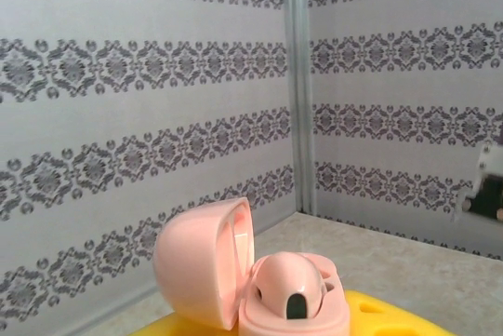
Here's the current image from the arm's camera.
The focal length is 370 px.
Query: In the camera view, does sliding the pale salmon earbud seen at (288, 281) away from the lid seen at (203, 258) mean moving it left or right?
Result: right
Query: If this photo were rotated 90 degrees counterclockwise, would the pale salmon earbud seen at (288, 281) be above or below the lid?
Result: above
